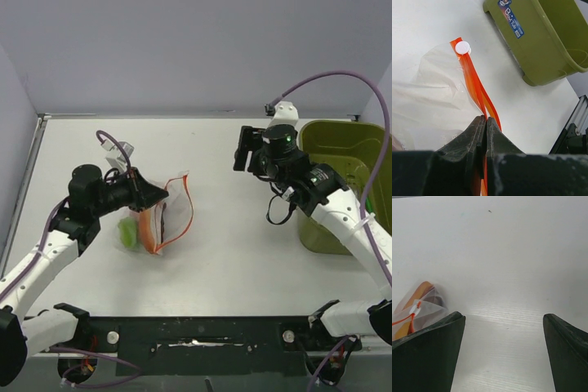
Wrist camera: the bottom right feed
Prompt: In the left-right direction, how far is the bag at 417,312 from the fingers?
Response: Left 18.8 cm

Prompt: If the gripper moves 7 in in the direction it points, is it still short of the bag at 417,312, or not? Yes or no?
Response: No

